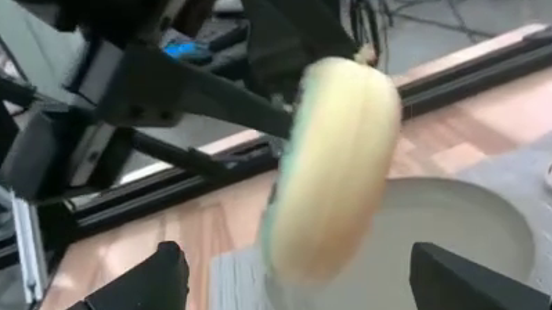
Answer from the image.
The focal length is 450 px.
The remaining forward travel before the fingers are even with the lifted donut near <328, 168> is 1.7 centimetres.
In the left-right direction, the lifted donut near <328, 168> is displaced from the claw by 0.8 centimetres right.
